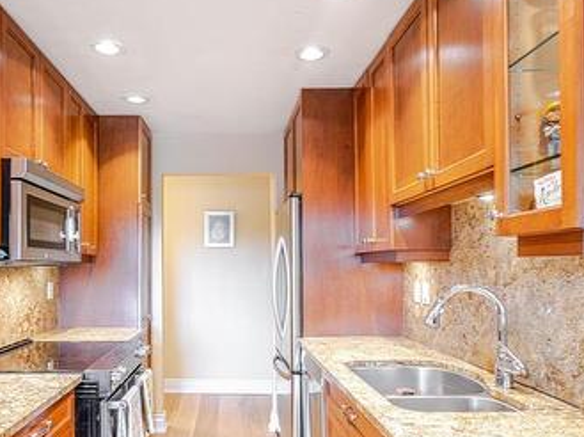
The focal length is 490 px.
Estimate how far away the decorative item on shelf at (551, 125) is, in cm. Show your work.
Endpoints: (551, 101), (551, 156)
Actual size ~ 12.7 cm
Size in the image = 156 - 101 = 55 px
Depth = focal length * actual size / size in the image = 490 * 12.7 / 55 = 113.1 cm
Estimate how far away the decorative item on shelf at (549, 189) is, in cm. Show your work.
Endpoints: (547, 173), (547, 208)
Actual size ~ 7.8 cm
Size in the image = 208 - 173 = 35 px
Depth = focal length * actual size / size in the image = 490 * 7.8 / 35 = 109.2 cm
